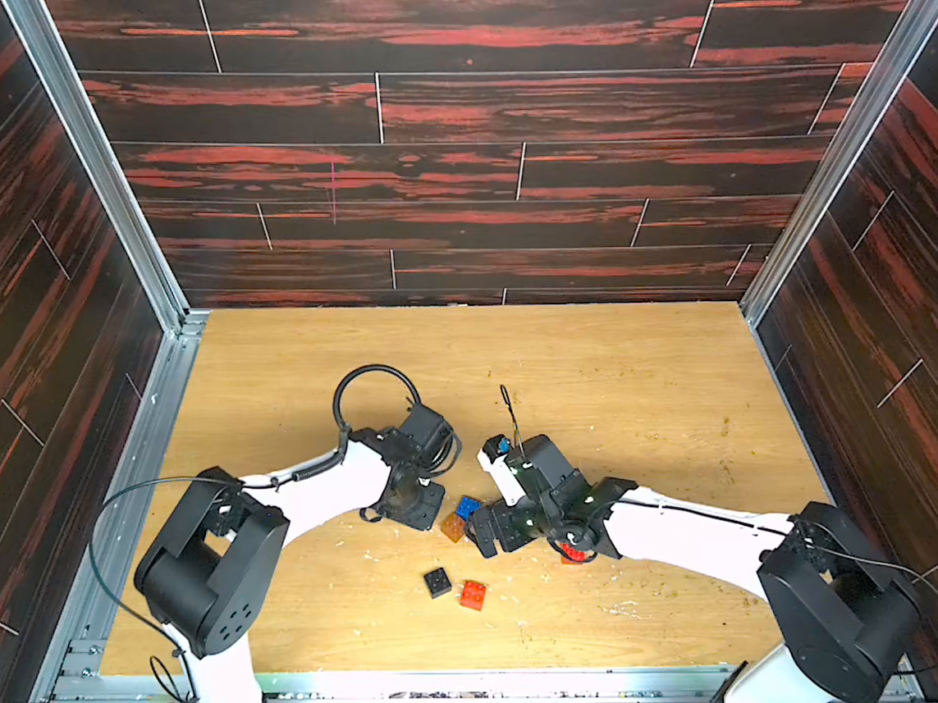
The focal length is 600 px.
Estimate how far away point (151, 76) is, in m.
0.876
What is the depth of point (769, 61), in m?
0.860
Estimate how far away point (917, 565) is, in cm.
83.5
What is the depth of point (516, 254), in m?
1.144
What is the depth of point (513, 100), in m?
0.899
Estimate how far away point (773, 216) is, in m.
1.082
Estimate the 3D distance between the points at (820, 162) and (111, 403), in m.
1.255
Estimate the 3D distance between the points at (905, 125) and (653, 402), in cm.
54.6
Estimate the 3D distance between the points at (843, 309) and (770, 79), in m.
0.383
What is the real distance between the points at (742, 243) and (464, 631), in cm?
86.0
